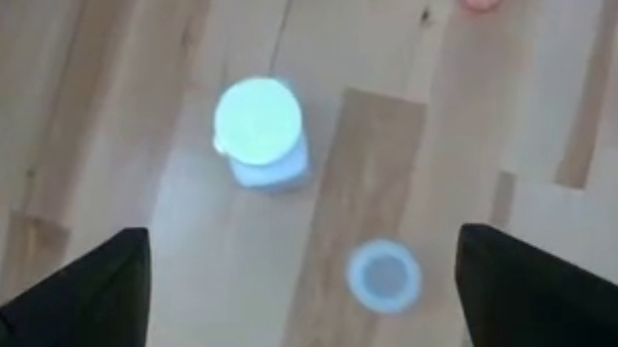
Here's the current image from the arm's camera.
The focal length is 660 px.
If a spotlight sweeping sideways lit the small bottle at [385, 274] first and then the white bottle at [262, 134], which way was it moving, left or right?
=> Left.
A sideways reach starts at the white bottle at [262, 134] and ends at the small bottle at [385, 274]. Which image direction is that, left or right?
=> Right.
